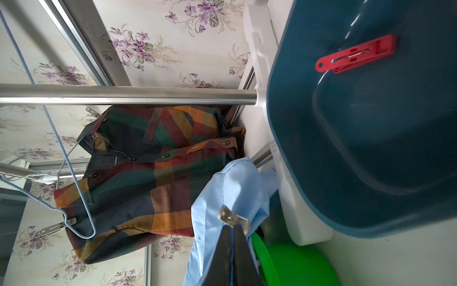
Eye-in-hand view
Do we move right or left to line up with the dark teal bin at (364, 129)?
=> That's right.
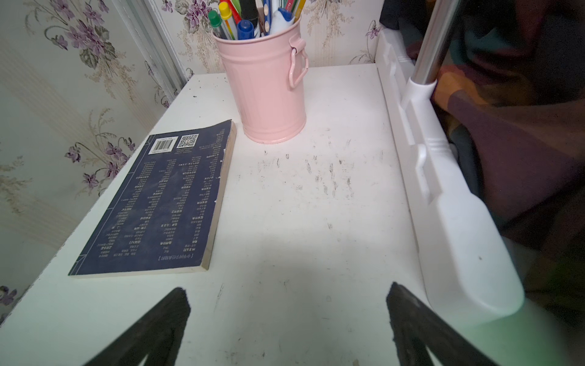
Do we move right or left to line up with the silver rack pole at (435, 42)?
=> That's right.
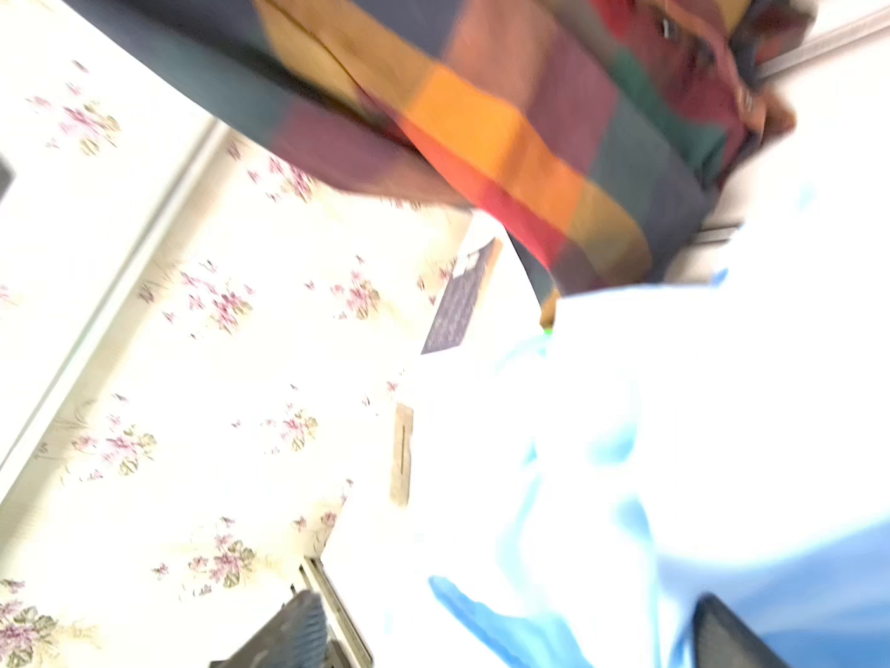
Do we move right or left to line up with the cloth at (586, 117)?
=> That's right.
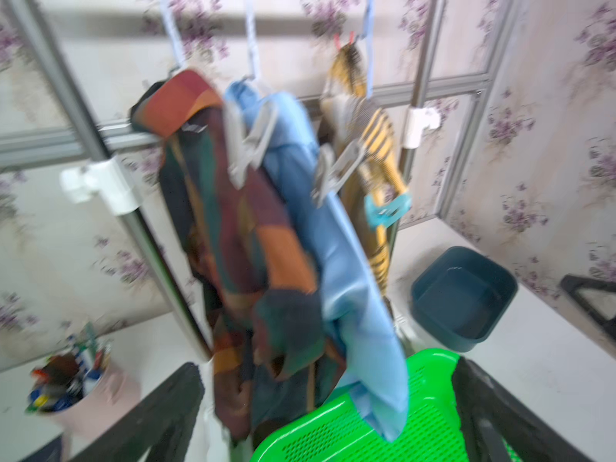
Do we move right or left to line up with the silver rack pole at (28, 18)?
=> That's left.
